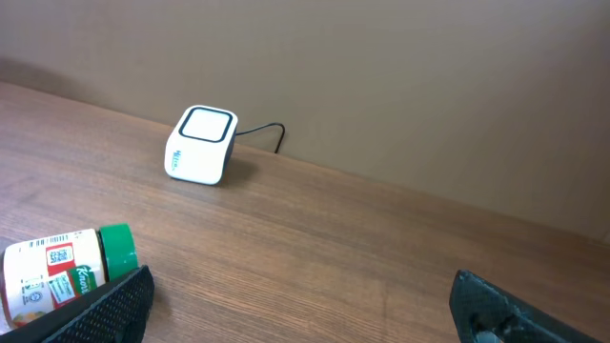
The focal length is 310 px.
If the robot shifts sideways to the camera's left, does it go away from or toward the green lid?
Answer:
toward
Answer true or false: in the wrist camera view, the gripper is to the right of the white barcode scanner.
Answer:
true
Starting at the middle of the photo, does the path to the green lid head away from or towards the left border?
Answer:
towards
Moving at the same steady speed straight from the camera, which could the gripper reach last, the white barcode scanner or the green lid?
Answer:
the white barcode scanner
